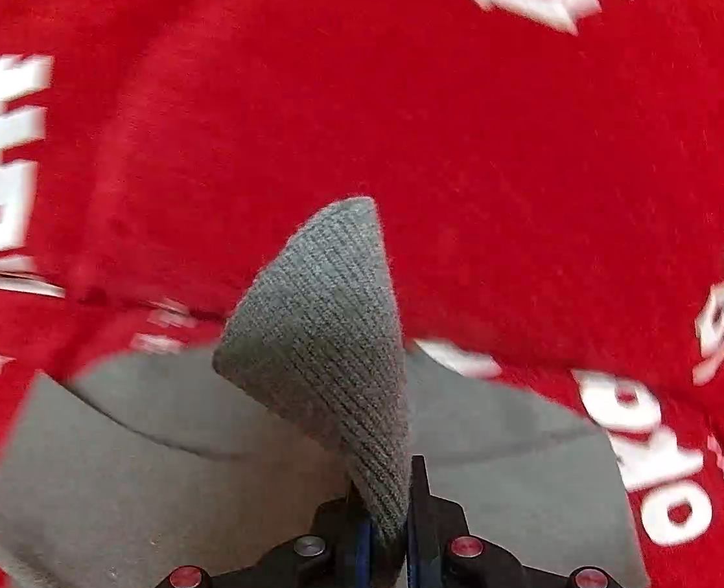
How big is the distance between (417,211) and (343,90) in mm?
96

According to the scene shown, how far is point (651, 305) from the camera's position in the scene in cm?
28.1

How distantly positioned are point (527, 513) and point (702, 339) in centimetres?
26.8

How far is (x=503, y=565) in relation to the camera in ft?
0.20

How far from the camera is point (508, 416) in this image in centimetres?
29.3

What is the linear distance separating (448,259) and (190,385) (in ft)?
0.68

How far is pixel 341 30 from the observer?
0.23m

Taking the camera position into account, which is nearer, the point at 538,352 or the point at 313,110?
the point at 313,110

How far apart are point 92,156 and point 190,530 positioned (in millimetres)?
302

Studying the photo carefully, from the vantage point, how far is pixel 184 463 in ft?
0.71

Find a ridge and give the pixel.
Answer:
(343, 344)

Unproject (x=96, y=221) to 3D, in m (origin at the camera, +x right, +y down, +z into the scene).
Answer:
(-0.225, -0.072, 0.285)

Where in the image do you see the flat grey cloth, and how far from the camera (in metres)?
(140, 493), 0.194 metres

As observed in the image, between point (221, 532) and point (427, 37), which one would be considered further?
point (427, 37)

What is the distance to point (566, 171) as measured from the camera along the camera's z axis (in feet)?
0.81

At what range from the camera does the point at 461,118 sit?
23.9cm

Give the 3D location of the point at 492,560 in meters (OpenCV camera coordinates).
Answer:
(0.025, 0.051, 0.062)

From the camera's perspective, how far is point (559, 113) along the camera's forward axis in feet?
0.76

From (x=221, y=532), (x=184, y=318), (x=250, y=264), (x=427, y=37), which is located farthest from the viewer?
(x=184, y=318)
